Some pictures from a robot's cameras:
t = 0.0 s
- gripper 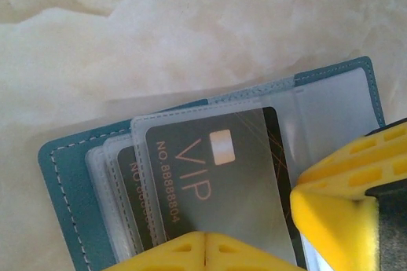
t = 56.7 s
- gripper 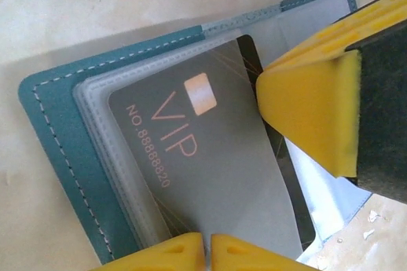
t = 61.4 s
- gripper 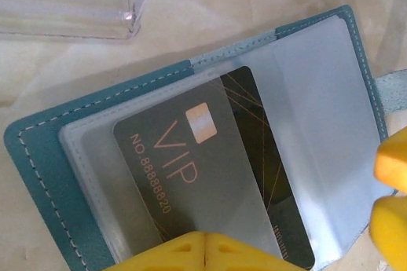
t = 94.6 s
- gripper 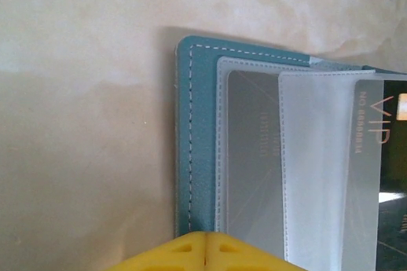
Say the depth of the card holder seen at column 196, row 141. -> 90 millimetres
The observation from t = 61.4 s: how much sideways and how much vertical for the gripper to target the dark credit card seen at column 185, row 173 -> left 6 millimetres, up 21 millimetres
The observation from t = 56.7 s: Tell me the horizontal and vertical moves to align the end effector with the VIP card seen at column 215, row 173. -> right 3 millimetres, up 19 millimetres
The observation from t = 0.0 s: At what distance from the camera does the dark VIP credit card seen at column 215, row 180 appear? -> 106 millimetres
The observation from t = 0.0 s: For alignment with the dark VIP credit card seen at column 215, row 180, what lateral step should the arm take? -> right 4 millimetres
